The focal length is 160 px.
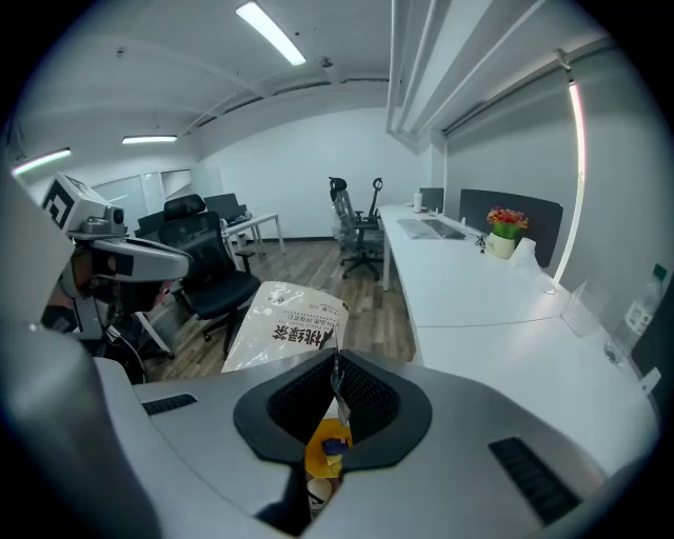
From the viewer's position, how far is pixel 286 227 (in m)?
3.36

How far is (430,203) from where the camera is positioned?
1489 mm

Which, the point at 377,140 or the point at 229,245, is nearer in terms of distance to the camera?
the point at 229,245

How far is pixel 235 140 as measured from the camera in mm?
2588

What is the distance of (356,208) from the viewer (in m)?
2.87

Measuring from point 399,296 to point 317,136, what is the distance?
3.01 meters

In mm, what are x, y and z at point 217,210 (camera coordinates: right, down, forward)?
(-1614, -841, 1771)

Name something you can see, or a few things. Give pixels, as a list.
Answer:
- white packet [286, 325]

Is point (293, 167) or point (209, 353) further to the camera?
point (293, 167)

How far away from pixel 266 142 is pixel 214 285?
3128 millimetres

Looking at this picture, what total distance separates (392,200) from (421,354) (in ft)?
9.68

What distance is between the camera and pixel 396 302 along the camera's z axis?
1444mm

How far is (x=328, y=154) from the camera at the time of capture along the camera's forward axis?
2499 millimetres

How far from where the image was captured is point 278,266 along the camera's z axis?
239.9 centimetres

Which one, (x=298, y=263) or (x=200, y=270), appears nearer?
(x=200, y=270)

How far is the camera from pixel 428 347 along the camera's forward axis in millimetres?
221

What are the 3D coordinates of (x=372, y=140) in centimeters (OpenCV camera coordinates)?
(59.7, -227.2, 225.5)

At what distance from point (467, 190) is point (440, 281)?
0.93 m
